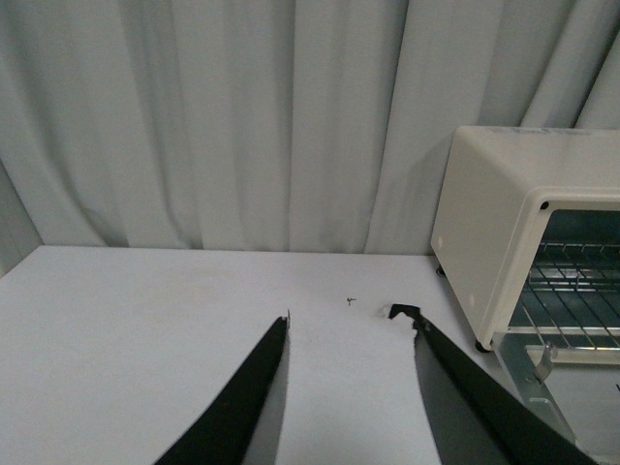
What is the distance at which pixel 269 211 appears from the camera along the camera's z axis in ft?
1.839

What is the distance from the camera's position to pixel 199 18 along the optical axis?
0.416m

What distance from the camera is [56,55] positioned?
44.8 cm

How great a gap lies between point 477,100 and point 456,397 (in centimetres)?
46.8

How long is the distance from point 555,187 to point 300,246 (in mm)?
357

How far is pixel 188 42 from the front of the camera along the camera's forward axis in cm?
42.8

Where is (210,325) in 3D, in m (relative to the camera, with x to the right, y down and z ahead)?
(-0.121, 0.106, 0.473)

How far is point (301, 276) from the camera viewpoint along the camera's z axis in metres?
0.555

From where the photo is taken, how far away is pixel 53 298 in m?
0.503

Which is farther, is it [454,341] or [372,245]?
[372,245]

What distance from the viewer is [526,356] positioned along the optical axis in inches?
14.54

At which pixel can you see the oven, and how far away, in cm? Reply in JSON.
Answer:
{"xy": [485, 222], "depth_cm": 40.4}

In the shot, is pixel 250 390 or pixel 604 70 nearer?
pixel 250 390

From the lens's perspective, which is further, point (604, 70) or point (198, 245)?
point (198, 245)

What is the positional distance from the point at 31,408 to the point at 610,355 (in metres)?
0.580

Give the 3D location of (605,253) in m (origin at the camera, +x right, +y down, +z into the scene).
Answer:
(0.395, 0.020, 0.511)

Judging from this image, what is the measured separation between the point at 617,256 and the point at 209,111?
0.562 m

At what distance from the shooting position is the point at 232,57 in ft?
1.438
